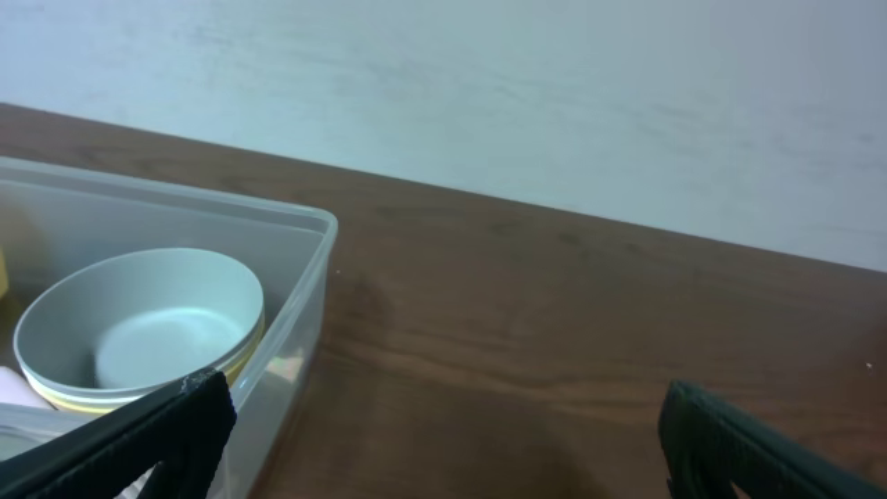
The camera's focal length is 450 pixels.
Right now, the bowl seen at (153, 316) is 274 mm from the gripper tips.
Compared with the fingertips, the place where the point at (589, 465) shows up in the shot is lower.
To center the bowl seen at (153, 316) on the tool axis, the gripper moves 190 mm left and 92 mm down.
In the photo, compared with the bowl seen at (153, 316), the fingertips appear lower.
